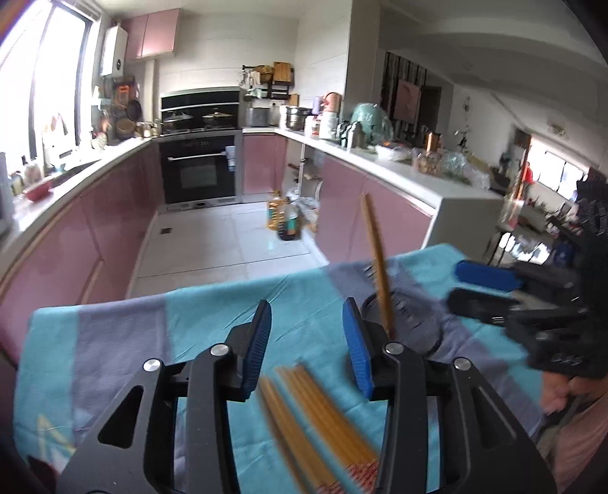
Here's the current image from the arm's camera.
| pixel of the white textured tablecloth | No white textured tablecloth in this image. |
| measured depth of the tablecloth near (213, 315) | 29 centimeters. |
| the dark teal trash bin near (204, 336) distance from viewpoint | Not in the image. |
